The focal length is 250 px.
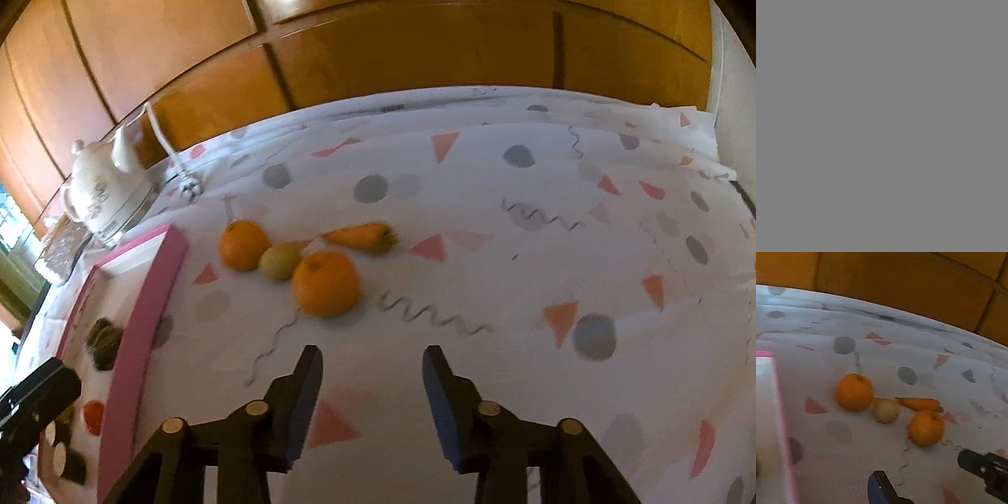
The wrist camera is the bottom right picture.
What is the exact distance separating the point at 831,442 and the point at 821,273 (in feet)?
1.090

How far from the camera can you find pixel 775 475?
0.165m

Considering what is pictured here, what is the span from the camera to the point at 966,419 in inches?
13.10

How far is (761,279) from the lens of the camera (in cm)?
39.0

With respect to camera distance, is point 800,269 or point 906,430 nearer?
point 906,430

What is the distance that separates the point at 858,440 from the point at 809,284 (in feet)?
1.061

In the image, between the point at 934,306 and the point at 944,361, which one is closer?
the point at 944,361

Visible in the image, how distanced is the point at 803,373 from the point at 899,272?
11.81 inches

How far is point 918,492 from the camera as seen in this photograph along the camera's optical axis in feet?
0.691

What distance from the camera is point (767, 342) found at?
0.270 metres

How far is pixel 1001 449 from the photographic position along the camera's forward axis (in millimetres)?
315

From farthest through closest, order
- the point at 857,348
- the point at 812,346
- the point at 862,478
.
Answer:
the point at 857,348
the point at 812,346
the point at 862,478

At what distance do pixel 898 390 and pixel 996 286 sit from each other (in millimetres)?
397

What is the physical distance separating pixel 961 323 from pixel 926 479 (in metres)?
0.424

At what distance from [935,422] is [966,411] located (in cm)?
12.1

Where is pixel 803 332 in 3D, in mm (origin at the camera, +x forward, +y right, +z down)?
(349, -113, -69)

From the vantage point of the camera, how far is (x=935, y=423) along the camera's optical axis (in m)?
0.251

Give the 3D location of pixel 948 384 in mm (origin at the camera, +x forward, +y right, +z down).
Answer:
(384, 107, 7)

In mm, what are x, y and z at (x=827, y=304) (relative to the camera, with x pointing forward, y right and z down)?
(431, -93, -135)

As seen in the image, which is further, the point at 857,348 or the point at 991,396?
the point at 991,396

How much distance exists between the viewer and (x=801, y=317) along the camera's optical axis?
381 mm

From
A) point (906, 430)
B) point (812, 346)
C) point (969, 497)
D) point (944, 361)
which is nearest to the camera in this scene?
point (969, 497)

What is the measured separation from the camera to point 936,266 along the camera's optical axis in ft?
1.513
